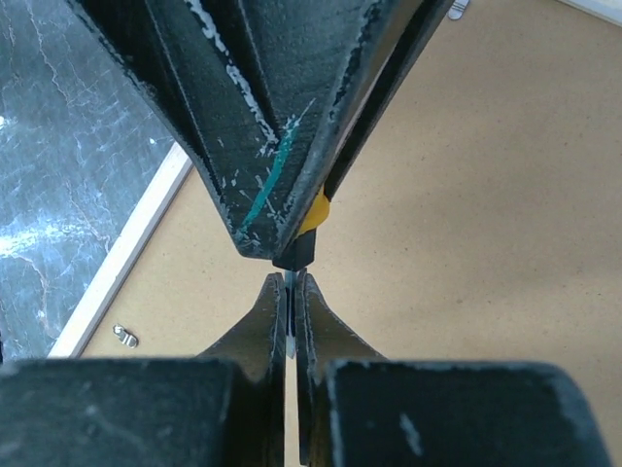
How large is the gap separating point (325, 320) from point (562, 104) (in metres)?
0.223

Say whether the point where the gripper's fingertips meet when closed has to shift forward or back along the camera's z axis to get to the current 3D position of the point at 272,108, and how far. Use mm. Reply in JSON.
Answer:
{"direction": "back", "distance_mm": 72}

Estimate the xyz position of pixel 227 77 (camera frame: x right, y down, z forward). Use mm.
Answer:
(-15, -28, 76)

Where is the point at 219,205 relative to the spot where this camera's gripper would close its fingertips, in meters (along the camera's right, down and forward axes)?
(-0.015, -0.024, -0.049)

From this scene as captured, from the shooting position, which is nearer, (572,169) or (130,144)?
(572,169)

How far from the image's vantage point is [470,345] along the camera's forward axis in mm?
245

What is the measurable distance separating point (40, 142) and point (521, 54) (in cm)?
35.1

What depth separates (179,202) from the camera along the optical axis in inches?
11.37

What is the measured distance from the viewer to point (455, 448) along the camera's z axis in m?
0.031

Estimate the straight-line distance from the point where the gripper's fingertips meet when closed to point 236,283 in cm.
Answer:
13.2

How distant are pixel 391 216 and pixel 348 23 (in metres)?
0.202

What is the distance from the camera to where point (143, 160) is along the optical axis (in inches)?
12.03

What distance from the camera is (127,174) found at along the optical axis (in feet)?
1.011

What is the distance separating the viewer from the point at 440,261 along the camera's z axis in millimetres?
251

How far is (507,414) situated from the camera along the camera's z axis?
0.106 ft

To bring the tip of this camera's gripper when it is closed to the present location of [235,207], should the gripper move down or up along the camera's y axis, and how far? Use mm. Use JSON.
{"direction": "up", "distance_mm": 23}

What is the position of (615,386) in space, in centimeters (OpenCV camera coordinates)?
(16.5, 8.3, 23.1)

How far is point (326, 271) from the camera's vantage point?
0.262m

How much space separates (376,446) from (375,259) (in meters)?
0.230

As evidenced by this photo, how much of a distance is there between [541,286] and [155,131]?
27.3 cm

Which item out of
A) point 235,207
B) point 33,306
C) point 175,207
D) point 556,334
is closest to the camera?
point 235,207

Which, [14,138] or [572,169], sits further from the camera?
[14,138]

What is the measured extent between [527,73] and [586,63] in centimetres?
3.1

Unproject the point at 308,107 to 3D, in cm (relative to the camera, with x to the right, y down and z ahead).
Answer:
(0.0, -2.2, 7.4)

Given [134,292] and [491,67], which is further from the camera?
[134,292]

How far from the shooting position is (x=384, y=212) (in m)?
0.259

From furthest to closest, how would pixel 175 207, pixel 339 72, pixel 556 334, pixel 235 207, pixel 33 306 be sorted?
pixel 33 306, pixel 175 207, pixel 556 334, pixel 235 207, pixel 339 72
